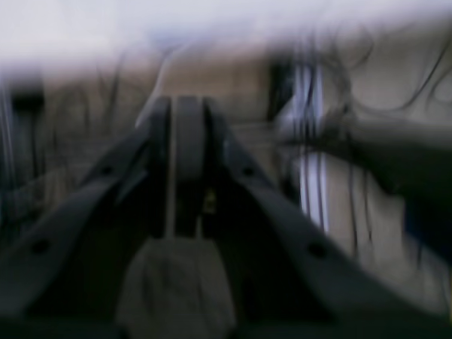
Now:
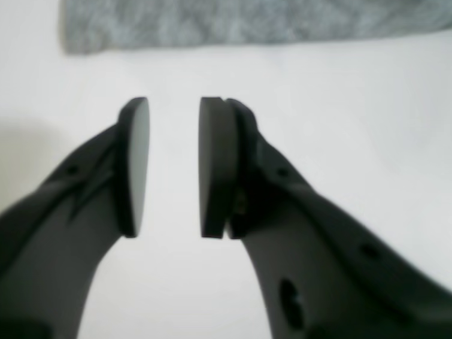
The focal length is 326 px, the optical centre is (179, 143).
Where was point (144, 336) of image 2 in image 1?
[63, 35]
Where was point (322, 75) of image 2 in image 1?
out of view
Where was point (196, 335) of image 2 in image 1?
[132, 19]
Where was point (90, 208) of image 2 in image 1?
on the gripper
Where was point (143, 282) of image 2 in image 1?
out of view
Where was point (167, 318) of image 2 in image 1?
[91, 4]
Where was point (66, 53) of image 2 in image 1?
out of view
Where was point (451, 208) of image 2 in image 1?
out of view
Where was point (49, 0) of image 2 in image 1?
out of view
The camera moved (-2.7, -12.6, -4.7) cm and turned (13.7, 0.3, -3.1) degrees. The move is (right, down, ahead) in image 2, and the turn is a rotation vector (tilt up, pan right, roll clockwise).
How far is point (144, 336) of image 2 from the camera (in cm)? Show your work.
In image 1: (63, 35)
Lens distortion: small
Corrected for the turn = (63, 35) rotated by (-13.7, -0.3, 3.1) degrees = (71, 111)
Shift in y = 111 - 336 = -225 px
Pixels from centre = 111 - 143 = -32 px
Depth = (focal length · move down - pixels from centre · move ahead) / shift = (326 · (-12.6) - (-32) · (-4.7)) / (-225) = (-4107.6 - 150.4) / (-225) = -4258 / (-225) = 18.9 cm
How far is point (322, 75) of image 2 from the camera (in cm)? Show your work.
In image 1: out of view, so can't triangulate
Estimated depth ≈ 19.3 cm
